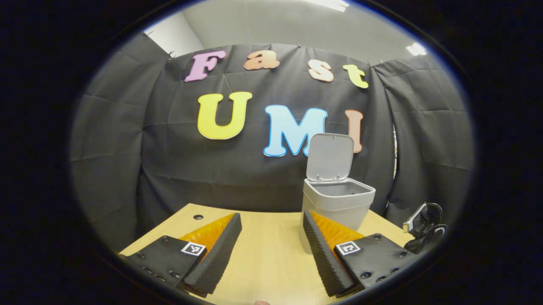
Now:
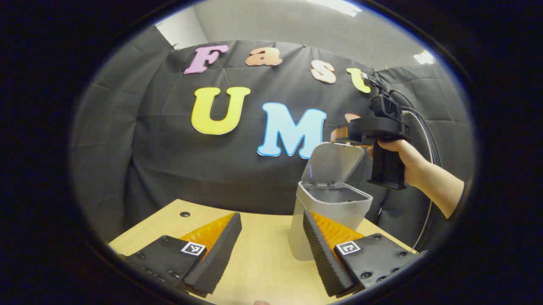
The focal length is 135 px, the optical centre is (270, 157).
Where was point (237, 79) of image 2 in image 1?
[238, 84]
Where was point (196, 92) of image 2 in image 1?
[199, 99]
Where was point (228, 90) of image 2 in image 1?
[230, 96]
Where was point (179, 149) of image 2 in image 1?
[188, 155]
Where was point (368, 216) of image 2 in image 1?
[376, 209]
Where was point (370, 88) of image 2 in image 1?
[368, 83]
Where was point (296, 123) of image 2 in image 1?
[298, 123]
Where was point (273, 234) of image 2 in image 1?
[284, 231]
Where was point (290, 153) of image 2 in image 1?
[295, 152]
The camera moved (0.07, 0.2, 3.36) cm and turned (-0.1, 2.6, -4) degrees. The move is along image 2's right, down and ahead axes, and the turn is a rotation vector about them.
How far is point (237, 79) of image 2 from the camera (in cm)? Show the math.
Same point in image 1: (238, 84)
Lens distortion: too large to triangulate
Depth ≈ 72.7 cm
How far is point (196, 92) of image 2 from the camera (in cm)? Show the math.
Same point in image 1: (199, 99)
Lens distortion: too large to triangulate
Depth ≈ 67.6 cm
